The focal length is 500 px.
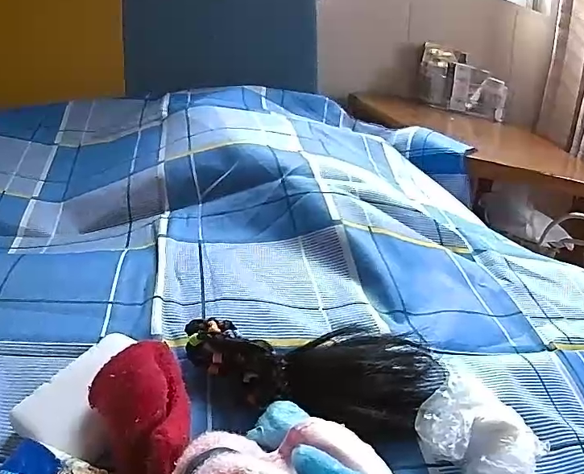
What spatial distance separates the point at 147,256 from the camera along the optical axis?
1.428ft

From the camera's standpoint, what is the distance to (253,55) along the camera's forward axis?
91.2 cm

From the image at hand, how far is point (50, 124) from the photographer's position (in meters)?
0.726

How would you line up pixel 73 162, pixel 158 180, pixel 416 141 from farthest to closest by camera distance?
pixel 416 141 → pixel 73 162 → pixel 158 180

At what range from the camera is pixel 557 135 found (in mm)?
1345

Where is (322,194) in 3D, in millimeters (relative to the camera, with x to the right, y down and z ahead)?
(33, -45, 516)

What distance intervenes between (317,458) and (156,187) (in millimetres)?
427

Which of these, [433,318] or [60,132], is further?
[60,132]

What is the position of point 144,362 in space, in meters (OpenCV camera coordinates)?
(-0.075, 0.064, 0.240)

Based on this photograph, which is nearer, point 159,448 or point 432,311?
point 159,448

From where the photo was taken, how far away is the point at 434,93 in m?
1.287

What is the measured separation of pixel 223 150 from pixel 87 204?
0.175m

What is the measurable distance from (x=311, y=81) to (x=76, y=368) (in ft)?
2.665

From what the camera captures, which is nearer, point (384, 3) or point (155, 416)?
point (155, 416)

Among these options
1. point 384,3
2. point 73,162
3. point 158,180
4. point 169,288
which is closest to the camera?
point 169,288

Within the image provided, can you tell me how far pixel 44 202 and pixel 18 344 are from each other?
30.9 centimetres

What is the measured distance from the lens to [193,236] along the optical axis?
48.2 centimetres

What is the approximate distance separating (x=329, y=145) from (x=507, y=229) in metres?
0.522

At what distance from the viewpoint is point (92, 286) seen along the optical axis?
37.7 centimetres

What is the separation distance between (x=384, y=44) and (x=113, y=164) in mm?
924

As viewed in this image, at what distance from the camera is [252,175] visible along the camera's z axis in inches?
21.42

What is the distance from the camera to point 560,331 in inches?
16.89

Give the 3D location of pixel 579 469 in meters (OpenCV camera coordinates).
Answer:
(0.216, 0.143, 0.282)
